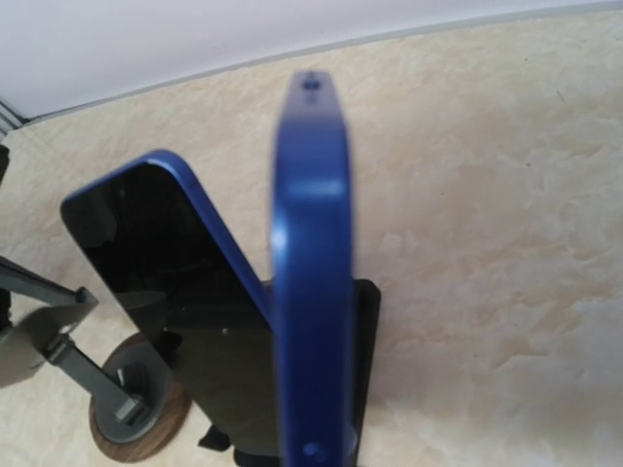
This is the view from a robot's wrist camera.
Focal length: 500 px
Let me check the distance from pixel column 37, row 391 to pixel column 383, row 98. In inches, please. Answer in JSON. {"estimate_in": 14.4}
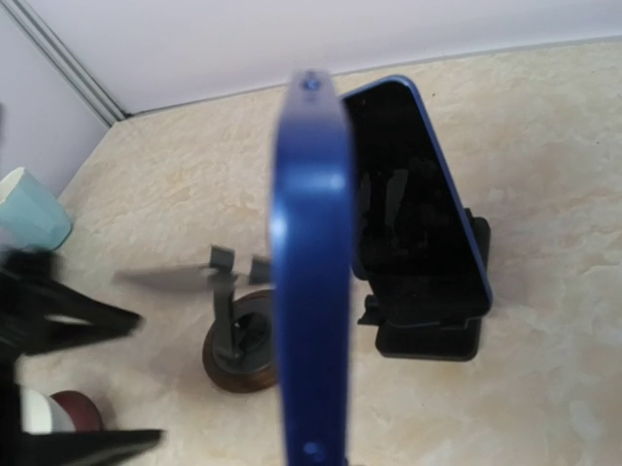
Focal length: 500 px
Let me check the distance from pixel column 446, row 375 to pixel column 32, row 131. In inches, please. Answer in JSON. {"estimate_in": 31.2}
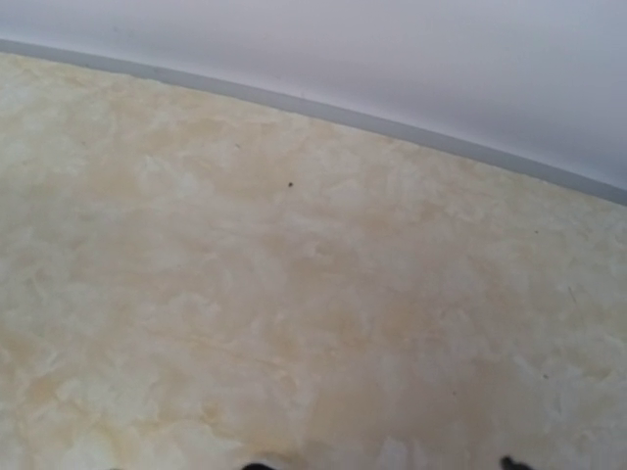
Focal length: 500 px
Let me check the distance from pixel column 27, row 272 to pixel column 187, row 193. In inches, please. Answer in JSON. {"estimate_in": 3.9}
